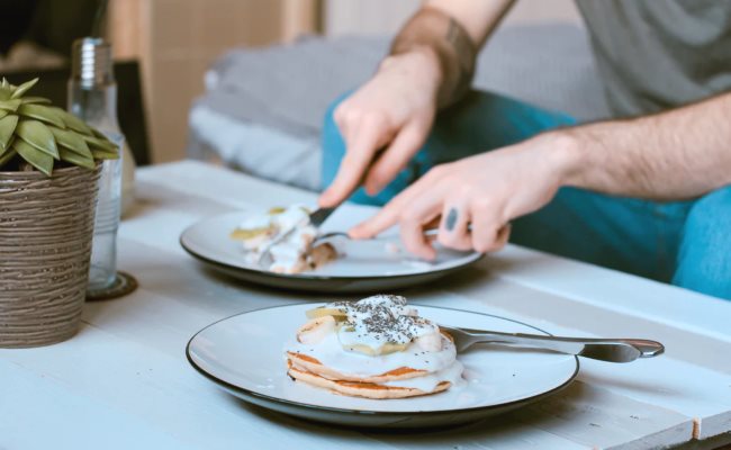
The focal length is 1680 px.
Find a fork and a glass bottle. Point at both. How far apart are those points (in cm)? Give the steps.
Fork: at (560, 343), depth ≈ 115.2 cm
Glass bottle: at (105, 120), depth ≈ 155.2 cm
Gap in the image plane ≈ 41.3 cm
Depth gap = 155.2 - 115.2 = 40.0 cm
Straight-line distance = √(gap in the image plane² + depth gap²) = √(41.3² + 40.0²) = 57.5 cm
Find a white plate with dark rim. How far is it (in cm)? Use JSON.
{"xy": [270, 385], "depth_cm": 109.8}
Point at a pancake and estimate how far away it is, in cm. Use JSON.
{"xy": [372, 351], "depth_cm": 108.0}
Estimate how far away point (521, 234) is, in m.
1.890
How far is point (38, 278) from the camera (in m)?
1.183
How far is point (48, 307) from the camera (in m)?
1.195
